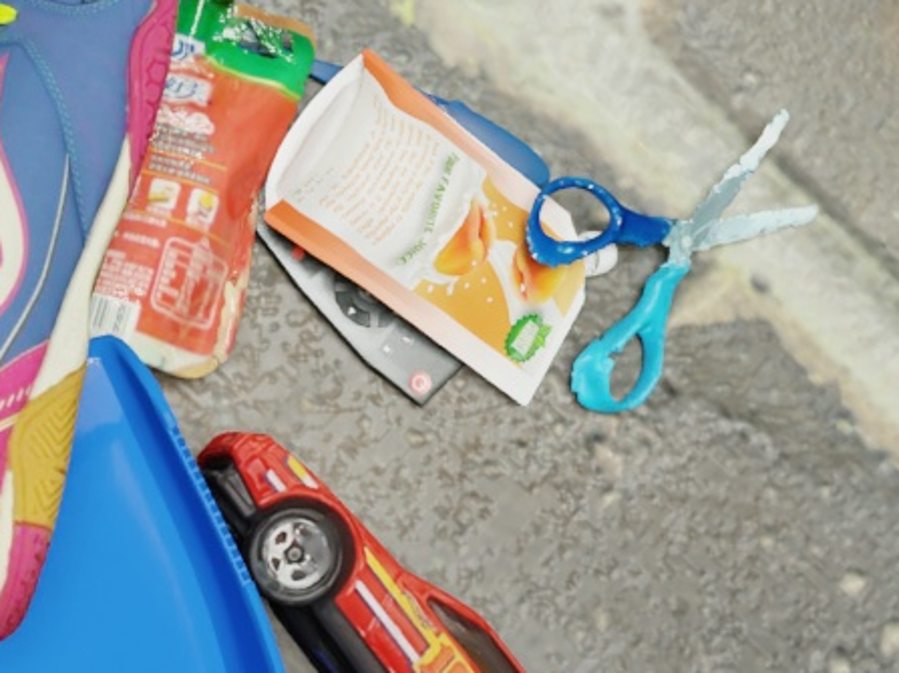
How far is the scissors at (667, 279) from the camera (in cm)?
64.0
